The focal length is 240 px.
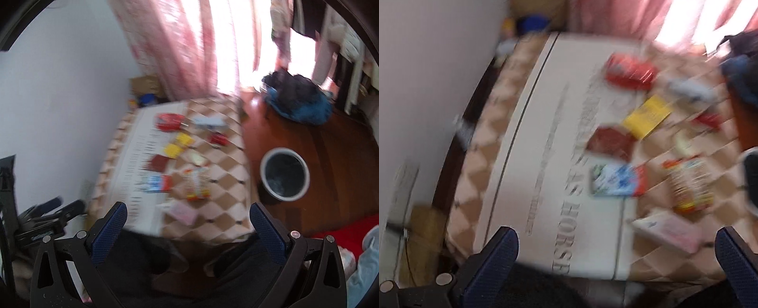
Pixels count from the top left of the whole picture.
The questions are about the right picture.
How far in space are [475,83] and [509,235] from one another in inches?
39.84

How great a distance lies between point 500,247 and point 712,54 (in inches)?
60.31

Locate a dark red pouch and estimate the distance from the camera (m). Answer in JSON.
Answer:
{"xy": [612, 141], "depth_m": 0.417}

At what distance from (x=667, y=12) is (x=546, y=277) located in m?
1.166

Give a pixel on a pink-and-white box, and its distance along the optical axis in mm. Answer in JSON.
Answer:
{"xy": [667, 230], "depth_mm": 327}

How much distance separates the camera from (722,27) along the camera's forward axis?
37.44 inches

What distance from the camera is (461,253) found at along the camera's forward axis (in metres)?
0.355

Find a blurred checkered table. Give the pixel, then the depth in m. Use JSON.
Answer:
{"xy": [505, 112], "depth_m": 0.484}

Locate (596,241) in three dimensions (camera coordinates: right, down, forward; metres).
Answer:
(0.041, 0.137, 0.354)

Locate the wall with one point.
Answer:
(399, 49)

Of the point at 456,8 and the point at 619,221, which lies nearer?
the point at 619,221

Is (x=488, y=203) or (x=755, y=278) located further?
(x=488, y=203)

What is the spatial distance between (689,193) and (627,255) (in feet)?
0.505

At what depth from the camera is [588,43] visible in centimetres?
57.9

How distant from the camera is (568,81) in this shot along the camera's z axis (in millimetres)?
514

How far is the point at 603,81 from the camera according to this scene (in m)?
0.509

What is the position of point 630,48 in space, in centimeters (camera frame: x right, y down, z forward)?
(15.1, -27.8, 56.5)

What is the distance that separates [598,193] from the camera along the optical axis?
361mm

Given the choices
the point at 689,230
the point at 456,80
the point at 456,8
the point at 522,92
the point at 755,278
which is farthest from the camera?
the point at 456,80

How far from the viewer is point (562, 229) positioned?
367mm

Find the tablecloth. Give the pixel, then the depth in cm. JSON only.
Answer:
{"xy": [543, 143], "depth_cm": 44.2}

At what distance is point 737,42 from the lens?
0.927m

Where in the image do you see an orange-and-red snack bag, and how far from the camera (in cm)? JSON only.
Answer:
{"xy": [690, 184], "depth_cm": 37.7}
